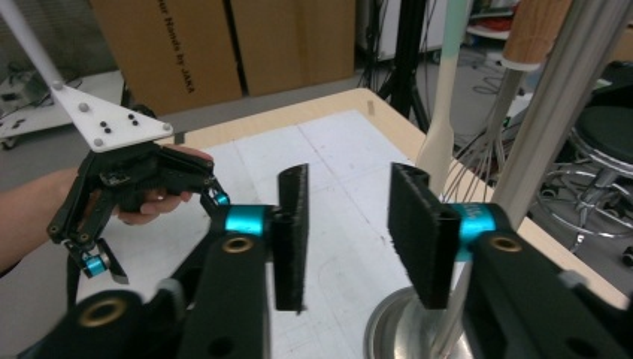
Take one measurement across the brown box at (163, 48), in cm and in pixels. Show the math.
Real span ≈ 61.3 cm
Edge pixels: (117, 59), (229, 35)
Span in pixels = √((229 - 117)² + (59 - 35)²) = 115 px
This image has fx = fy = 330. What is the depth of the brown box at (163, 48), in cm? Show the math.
Depth = focal length · real span / span in pixels = 330 · 61.3 / 115 = 175.9 cm
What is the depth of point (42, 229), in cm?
35.8
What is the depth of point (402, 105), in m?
1.550
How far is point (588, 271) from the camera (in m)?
0.400
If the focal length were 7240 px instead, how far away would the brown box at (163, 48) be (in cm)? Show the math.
Depth = focal length · real span / span in pixels = 7240 · 61.3 / 115 = 3859.2 cm
